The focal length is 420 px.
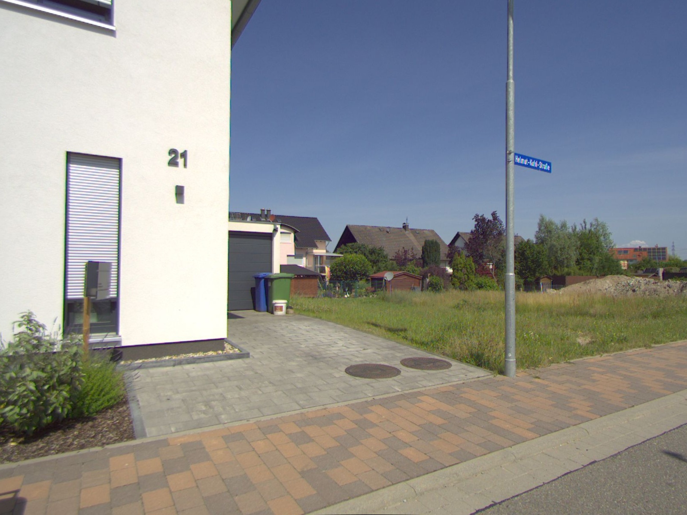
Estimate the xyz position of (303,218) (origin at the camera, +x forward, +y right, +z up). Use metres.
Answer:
(62.36, -5.79, 5.48)

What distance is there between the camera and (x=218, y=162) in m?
6.35

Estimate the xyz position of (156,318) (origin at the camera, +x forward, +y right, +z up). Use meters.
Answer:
(5.89, -2.51, -0.79)

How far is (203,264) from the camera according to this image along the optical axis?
20.4 ft

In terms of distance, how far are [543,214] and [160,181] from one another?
2638 inches

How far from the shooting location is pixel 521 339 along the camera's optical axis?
7638mm

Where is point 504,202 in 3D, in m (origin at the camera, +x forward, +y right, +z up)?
(5.45, 2.13, 0.69)

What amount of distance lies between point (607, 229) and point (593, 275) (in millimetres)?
19237

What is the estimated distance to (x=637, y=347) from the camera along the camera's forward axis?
709 centimetres

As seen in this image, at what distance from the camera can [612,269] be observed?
193ft

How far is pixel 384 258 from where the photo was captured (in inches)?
2237

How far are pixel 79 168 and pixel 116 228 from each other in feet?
2.69

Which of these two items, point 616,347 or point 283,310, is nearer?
point 616,347

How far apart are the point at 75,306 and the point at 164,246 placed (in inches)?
50.2

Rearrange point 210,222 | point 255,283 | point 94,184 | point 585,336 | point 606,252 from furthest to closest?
point 606,252, point 255,283, point 585,336, point 210,222, point 94,184

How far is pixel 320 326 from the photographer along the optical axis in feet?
28.2

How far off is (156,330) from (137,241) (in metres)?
1.17

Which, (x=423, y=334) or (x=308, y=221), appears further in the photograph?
(x=308, y=221)

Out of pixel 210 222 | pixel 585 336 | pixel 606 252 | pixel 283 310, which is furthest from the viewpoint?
pixel 606 252

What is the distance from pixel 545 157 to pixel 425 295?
2630 cm

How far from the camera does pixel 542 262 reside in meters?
48.4

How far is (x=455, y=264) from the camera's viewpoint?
142ft

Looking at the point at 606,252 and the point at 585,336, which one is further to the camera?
the point at 606,252
